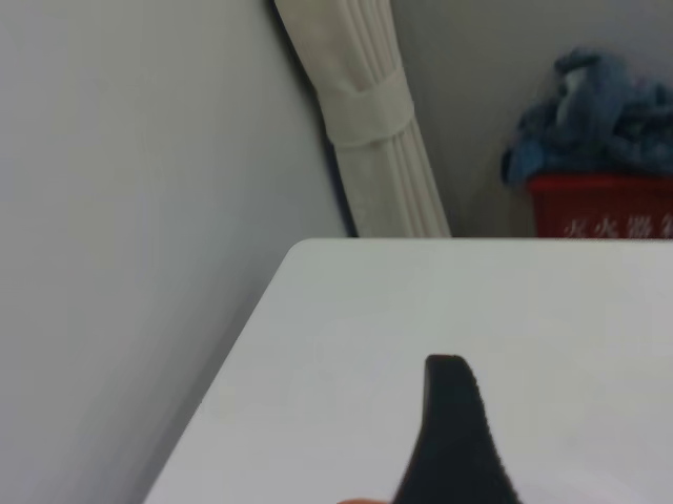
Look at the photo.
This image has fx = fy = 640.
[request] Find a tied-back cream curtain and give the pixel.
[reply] x=369, y=126
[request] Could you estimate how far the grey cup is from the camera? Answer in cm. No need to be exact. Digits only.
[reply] not in this picture
